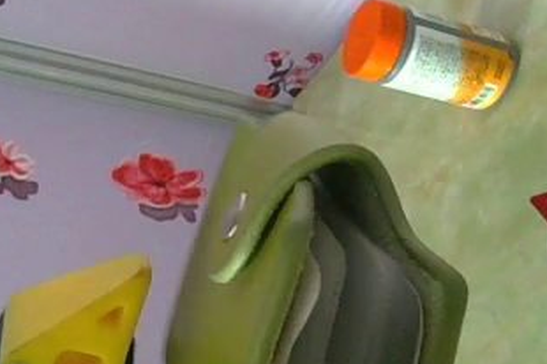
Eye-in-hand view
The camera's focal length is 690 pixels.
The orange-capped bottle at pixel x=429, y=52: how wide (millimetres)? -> 50
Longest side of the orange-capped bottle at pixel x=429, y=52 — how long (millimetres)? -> 116
